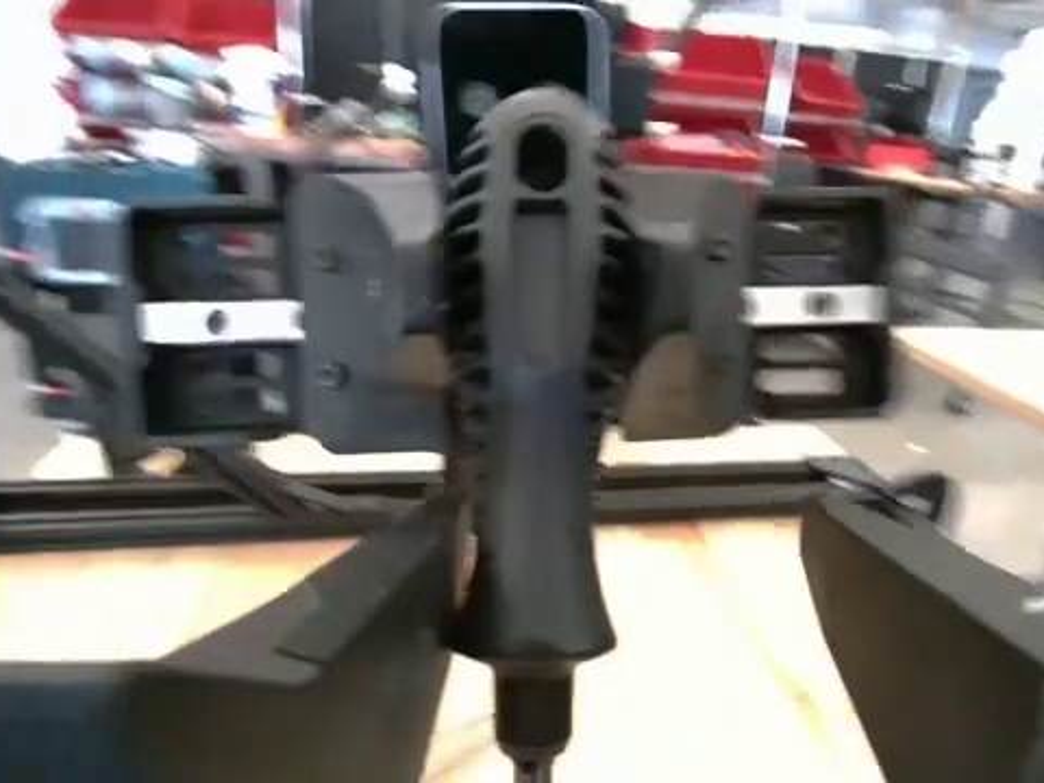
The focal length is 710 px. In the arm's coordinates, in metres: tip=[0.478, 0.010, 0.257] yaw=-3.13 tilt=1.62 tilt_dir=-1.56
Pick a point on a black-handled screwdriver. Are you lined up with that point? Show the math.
Black-handled screwdriver: at (529, 414)
Going straight down, the gripper lands at: (636, 515)
Gap right in the image ≈ -0.016 m
Gap up in the image ≈ -0.006 m (measured in the arm's xy plane; from this camera angle, the point appears above the landing spot)
Image right, in the arm's axes = (cos(yaw), sin(yaw)) = (cos(-3.13), sin(-3.13)) = (-1.000, -0.012)
Image up, in the arm's axes = (-sin(yaw), cos(yaw)) = (0.012, -1.000)
Move = gap right · image right + gap up · image up = -0.016 · (-1.000, -0.012) + (-0.006) · (0.012, -1.000) = (0.016, 0.006) m
Target = tip + move = (0.478, 0.010) + (0.016, 0.006) = (0.494, 0.016) m
Length of the move = √(0.016² + 0.006²) = 0.017 m
Lined up (within 0.02 m)? 0.017 < 0.02, so yes
